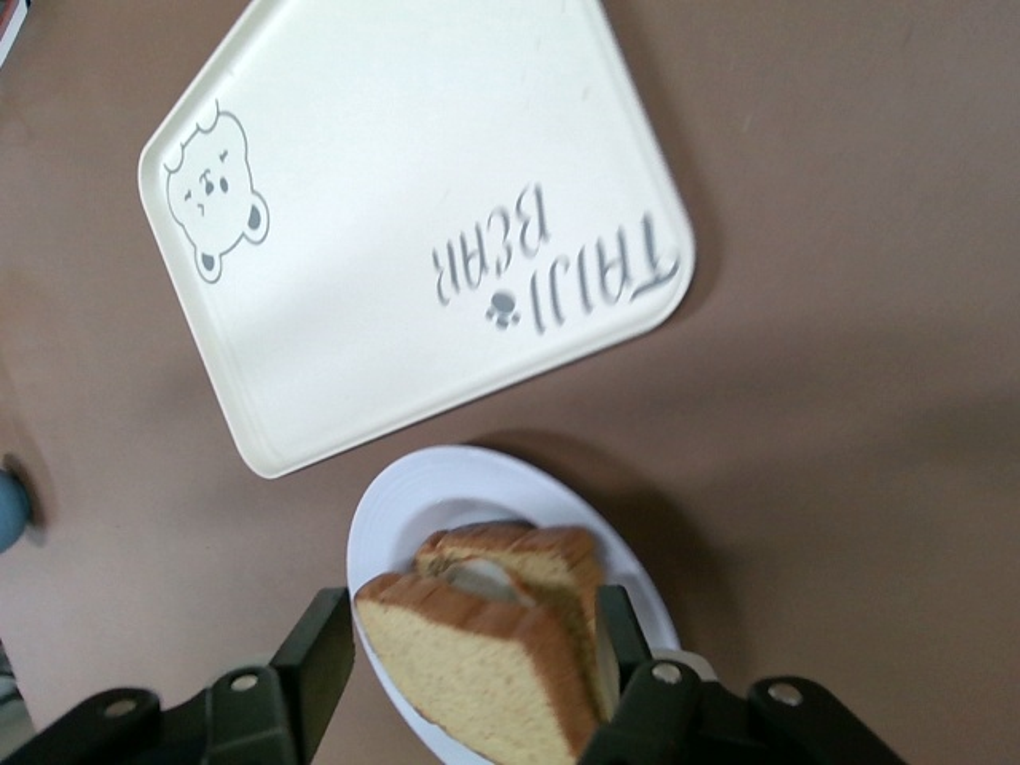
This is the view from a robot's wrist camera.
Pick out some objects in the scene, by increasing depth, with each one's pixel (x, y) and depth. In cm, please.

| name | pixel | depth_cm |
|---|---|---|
| bread slice | [504, 679] | 26.9 |
| bread slice | [558, 566] | 27.7 |
| white plate | [434, 488] | 34.1 |
| white tray | [367, 220] | 36.3 |
| blue round object | [15, 502] | 77.2 |

